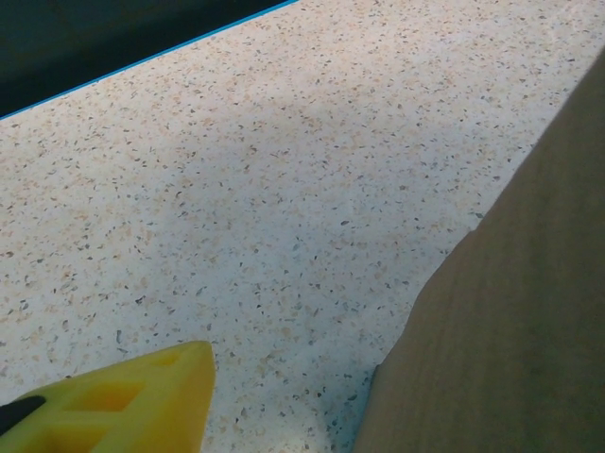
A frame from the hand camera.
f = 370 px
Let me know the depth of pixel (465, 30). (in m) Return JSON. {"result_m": 0.26}
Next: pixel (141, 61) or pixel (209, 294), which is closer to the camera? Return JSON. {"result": "pixel (209, 294)"}
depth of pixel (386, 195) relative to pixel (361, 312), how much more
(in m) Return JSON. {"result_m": 0.03}
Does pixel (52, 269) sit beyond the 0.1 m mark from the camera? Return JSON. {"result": true}
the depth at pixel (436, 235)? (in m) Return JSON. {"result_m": 0.19}
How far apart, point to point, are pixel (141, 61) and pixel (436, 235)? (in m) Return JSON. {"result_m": 0.23}
